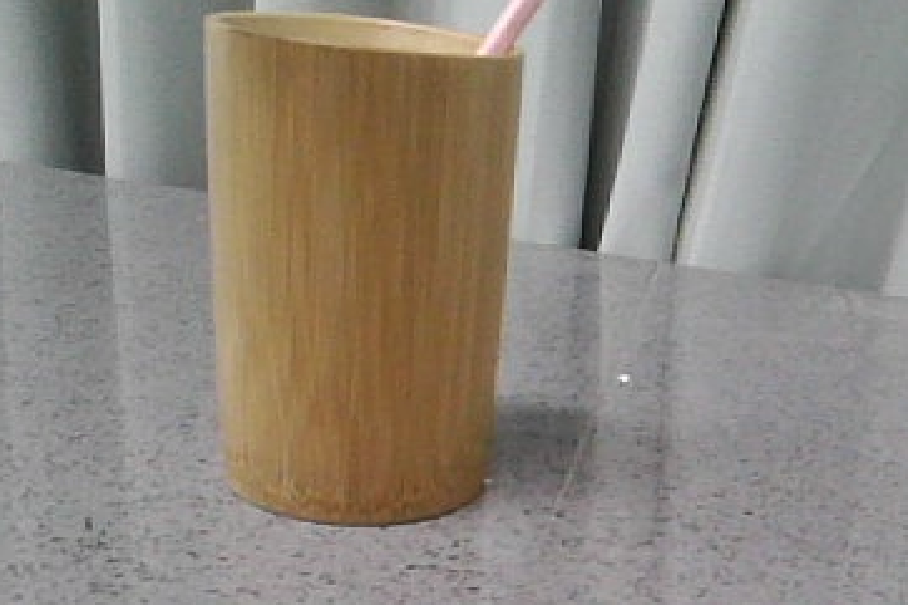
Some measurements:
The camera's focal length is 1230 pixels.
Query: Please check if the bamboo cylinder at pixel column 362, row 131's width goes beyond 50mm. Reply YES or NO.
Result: YES
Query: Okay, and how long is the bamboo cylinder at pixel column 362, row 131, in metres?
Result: About 0.147m.
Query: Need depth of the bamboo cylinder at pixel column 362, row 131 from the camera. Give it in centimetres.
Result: I'd say 30.2cm.
